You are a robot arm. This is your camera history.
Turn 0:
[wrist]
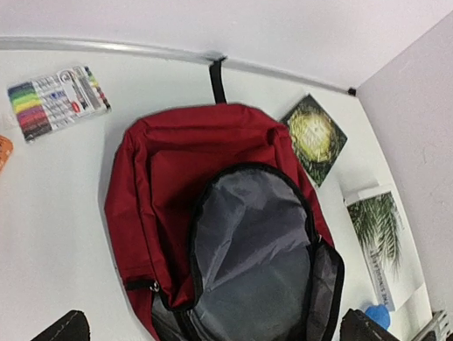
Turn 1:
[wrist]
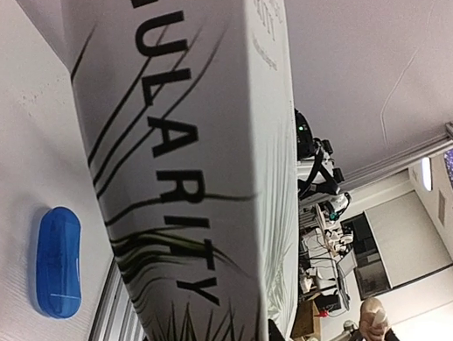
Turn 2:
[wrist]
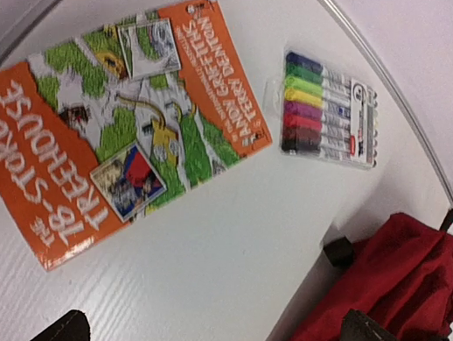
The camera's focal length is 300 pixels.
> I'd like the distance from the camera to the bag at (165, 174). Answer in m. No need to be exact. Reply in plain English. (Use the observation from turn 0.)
0.36 m, roughly.
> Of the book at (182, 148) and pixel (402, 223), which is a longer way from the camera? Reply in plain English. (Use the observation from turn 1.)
It would be pixel (402, 223).
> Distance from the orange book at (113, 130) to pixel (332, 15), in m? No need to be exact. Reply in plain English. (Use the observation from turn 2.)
Just about 0.31 m.
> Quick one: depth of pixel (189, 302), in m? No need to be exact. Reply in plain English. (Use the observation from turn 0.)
0.30 m or so.
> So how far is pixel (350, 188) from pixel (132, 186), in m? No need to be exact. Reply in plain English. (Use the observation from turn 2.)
Close to 0.24 m.
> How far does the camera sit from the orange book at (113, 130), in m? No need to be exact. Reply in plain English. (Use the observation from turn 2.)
The orange book at (113, 130) sits about 0.18 m away.
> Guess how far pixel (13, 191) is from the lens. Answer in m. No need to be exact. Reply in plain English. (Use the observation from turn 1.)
Approximately 0.35 m.
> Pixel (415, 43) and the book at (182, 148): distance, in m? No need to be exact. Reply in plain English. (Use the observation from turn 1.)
approx 0.67 m
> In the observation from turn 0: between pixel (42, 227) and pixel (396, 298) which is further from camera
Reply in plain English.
It's pixel (396, 298).
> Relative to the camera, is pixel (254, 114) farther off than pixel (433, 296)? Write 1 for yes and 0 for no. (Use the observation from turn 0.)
0
